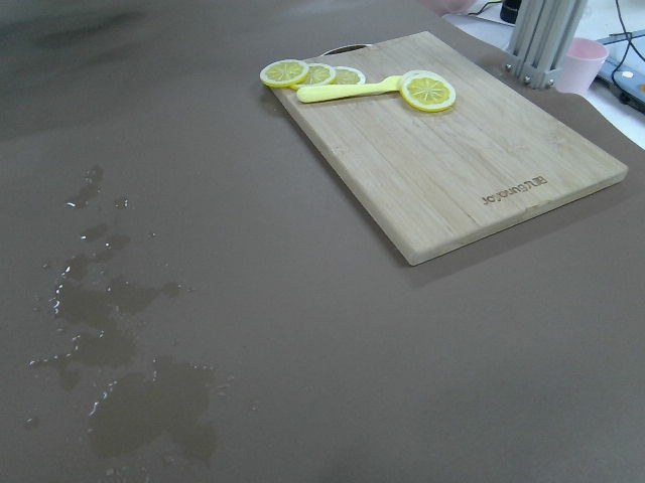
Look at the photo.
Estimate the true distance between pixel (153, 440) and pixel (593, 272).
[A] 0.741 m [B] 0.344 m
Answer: [B] 0.344 m
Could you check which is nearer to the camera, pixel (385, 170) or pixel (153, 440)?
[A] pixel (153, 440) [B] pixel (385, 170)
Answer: [A] pixel (153, 440)
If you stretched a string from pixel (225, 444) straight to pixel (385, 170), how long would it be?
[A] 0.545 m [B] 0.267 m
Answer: [B] 0.267 m
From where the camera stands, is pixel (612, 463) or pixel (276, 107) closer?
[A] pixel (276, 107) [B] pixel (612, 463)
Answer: [B] pixel (612, 463)
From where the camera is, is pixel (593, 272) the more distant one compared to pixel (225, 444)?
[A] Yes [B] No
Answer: [A] Yes
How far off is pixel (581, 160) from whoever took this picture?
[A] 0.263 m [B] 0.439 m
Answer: [B] 0.439 m
